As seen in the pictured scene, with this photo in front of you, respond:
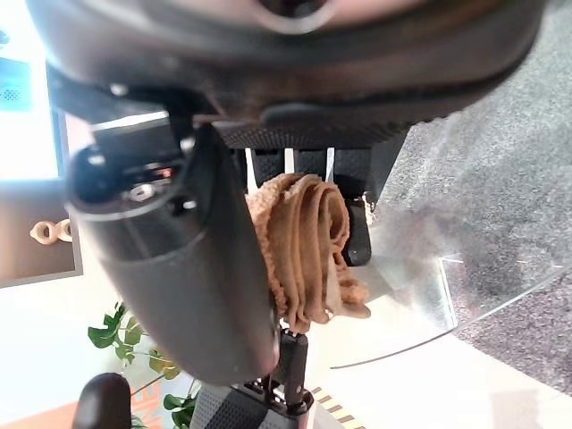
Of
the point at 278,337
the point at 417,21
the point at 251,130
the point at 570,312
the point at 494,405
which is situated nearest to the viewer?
the point at 417,21

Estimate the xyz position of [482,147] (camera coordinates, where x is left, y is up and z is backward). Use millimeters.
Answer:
(-394, 153, -542)

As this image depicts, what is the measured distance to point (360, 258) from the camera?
0.408 feet

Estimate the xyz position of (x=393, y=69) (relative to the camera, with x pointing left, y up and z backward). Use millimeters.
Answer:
(-19, 27, -48)

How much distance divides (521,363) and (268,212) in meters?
0.669

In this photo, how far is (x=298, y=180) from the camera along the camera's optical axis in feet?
0.364

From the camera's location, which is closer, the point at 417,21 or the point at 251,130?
the point at 417,21

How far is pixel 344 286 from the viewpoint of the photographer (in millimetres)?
117

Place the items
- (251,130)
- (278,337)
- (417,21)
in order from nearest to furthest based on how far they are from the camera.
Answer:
(417,21) < (251,130) < (278,337)

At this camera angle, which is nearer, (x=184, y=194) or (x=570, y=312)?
(x=184, y=194)

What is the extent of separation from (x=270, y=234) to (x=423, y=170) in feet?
2.175

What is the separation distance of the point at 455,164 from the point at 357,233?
58.7 cm

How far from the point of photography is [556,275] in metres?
0.458

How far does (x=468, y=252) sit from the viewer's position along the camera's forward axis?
58.0 centimetres

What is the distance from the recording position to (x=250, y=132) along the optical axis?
2.94 inches

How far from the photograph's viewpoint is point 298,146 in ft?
0.279

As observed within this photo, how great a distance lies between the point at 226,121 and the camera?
2.61 inches

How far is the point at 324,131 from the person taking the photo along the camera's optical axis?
0.070 meters

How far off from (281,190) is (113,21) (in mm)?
75

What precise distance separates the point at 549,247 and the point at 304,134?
0.600m

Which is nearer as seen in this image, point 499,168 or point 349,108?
point 349,108

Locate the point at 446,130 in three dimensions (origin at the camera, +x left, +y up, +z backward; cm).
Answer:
(-35.7, 20.7, -60.0)

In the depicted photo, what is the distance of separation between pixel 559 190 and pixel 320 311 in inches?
22.23
